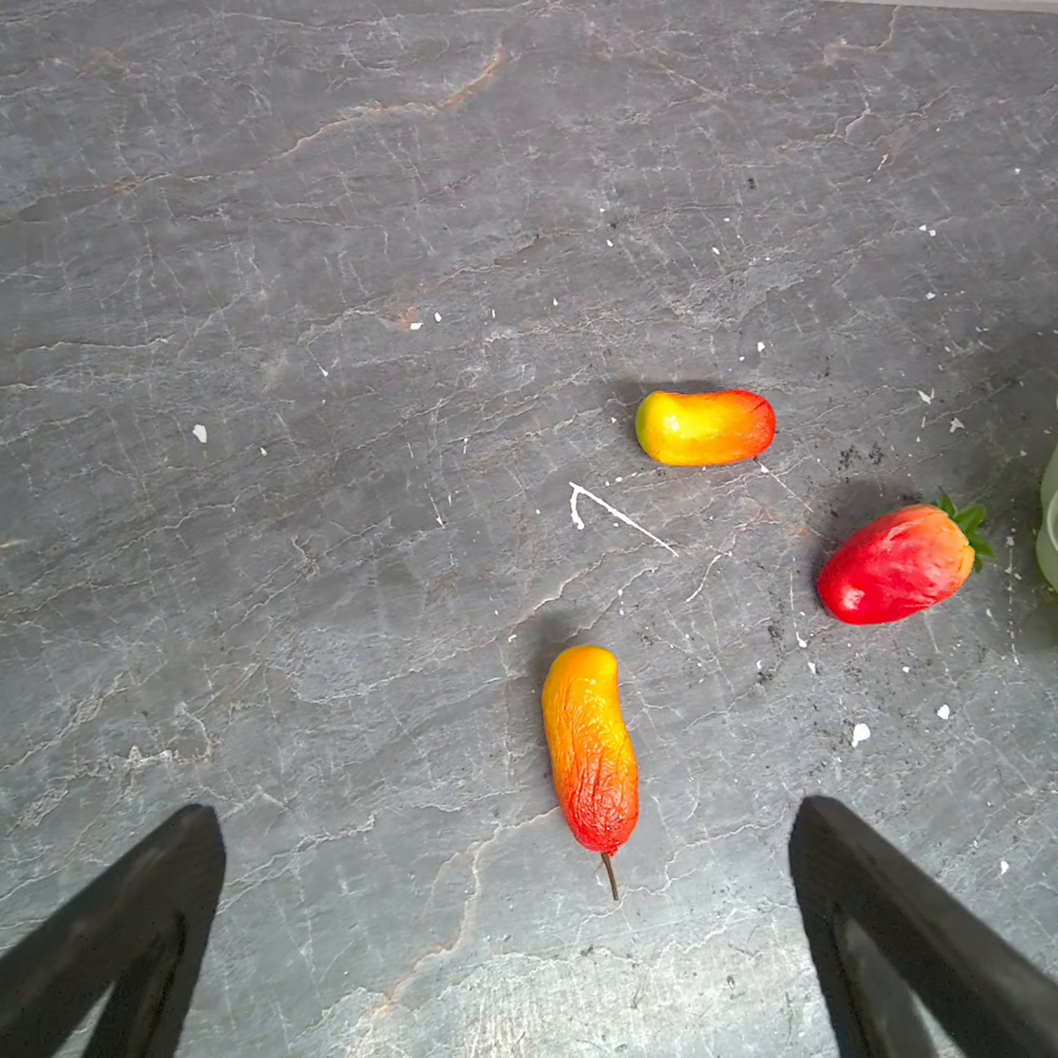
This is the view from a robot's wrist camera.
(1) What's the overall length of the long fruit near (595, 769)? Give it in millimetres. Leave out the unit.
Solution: 110
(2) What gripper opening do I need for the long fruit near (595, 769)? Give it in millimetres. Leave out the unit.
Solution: 37
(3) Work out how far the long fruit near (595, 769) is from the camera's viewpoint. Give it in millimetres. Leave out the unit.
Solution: 254
